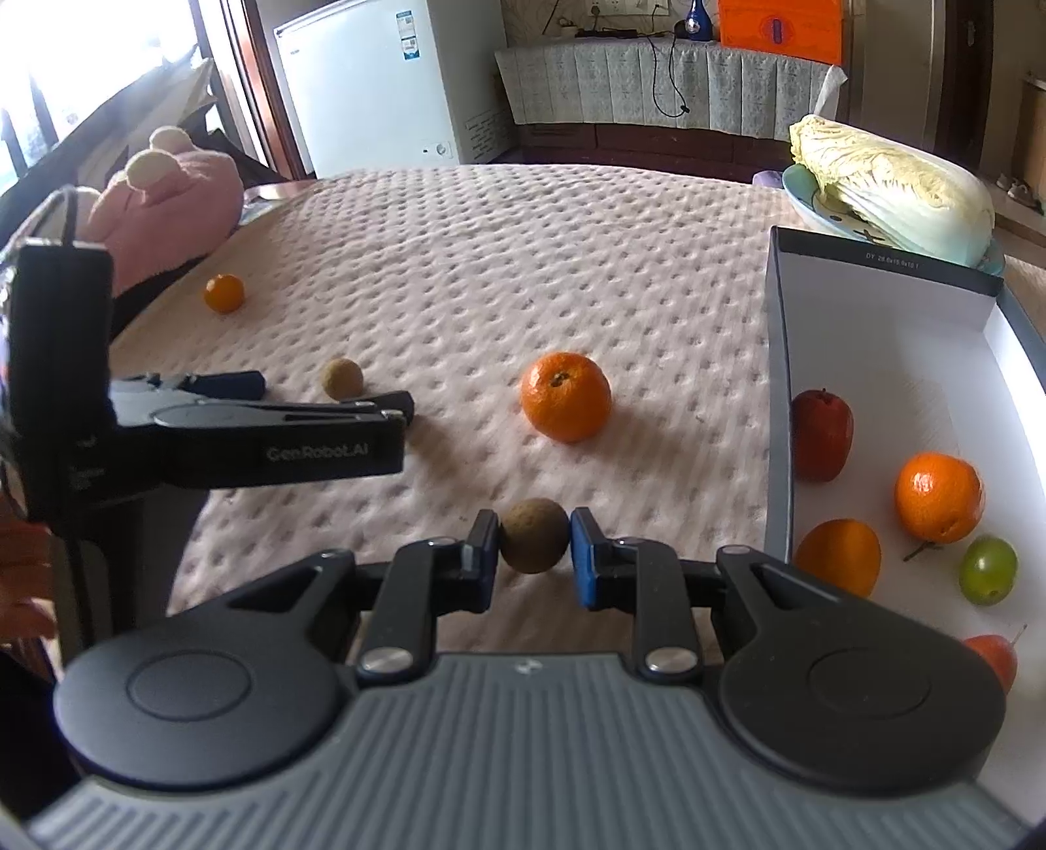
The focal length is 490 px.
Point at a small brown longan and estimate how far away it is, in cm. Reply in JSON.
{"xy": [535, 535], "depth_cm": 13.3}
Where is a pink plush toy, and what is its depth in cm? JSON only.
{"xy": [170, 197], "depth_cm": 37.5}
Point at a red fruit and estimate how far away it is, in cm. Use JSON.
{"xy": [821, 435], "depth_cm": 15.6}
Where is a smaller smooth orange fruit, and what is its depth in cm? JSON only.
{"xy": [224, 293], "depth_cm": 33.2}
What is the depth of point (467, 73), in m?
1.52
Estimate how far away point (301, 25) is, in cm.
136.1
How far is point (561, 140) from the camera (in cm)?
166.3
